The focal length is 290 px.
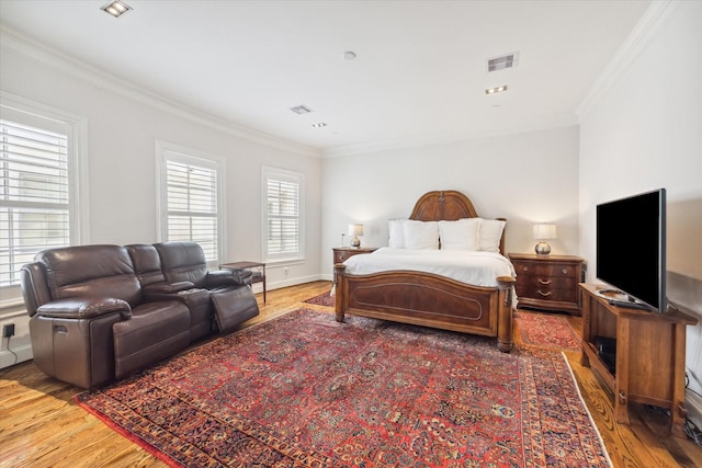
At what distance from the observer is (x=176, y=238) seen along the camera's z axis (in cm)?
384

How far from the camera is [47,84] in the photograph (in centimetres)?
269

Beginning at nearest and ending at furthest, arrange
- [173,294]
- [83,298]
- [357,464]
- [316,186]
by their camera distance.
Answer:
1. [357,464]
2. [83,298]
3. [173,294]
4. [316,186]

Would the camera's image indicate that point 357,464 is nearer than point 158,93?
Yes

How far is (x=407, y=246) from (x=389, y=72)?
2.73m

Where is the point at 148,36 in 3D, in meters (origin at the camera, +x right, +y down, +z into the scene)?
(-1.72, -1.68, 2.44)

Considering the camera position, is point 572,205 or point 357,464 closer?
point 357,464

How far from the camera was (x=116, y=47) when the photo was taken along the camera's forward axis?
259 centimetres

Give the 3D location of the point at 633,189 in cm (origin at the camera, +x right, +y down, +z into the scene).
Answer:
(253, -40, 257)

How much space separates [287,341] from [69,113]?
10.3 ft

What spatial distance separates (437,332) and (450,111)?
2.99 meters

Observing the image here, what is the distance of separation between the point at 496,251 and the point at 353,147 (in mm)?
3359

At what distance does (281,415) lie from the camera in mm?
1775

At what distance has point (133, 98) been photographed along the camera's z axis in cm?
333

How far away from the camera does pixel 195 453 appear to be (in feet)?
4.85

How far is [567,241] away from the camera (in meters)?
4.27

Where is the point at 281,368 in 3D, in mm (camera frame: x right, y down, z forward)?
(-573, 1110, 2354)

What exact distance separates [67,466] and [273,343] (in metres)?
1.58

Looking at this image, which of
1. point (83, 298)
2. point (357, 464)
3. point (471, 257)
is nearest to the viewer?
point (357, 464)

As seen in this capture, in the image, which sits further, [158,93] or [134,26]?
[158,93]

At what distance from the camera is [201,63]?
2.83 m

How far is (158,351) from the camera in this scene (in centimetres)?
238

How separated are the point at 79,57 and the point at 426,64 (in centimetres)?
337
